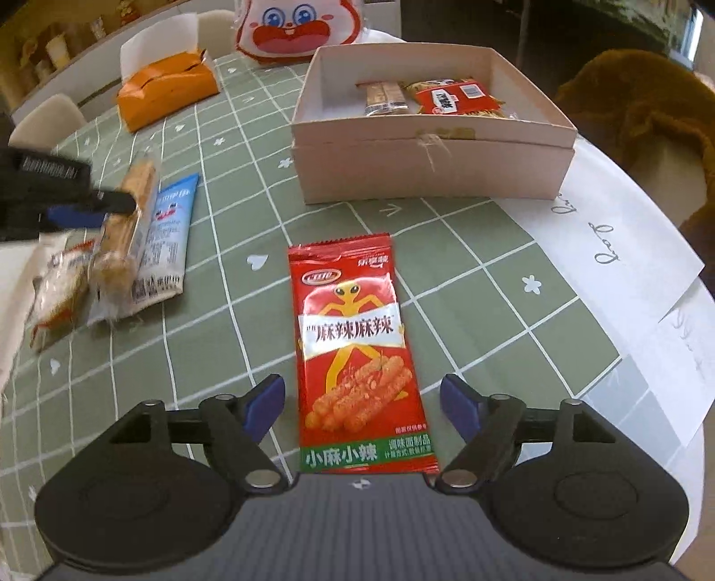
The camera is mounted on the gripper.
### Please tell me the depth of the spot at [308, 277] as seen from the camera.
18.9 centimeters

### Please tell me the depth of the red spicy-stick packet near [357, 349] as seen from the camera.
15.0 centimeters

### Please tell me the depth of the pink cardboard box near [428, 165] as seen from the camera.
21.0 centimeters

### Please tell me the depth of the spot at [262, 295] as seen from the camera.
20.0 centimeters

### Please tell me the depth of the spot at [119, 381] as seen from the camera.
17.5 centimeters

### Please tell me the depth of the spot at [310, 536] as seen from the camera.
4.1 centimeters

